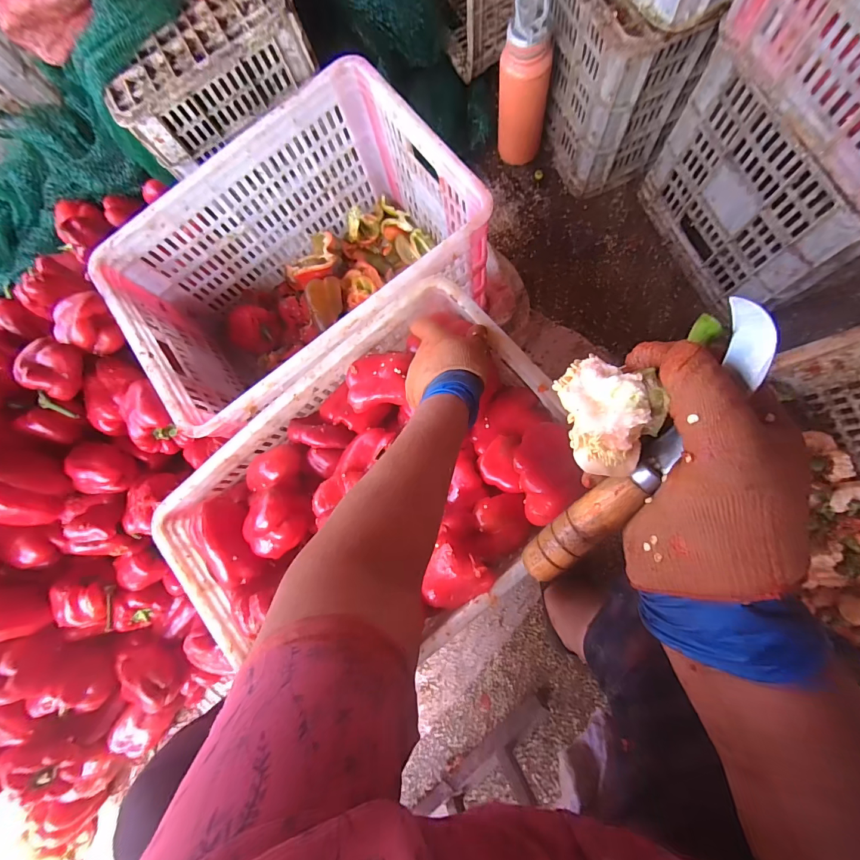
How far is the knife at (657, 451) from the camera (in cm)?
21.0
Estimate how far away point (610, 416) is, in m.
0.180
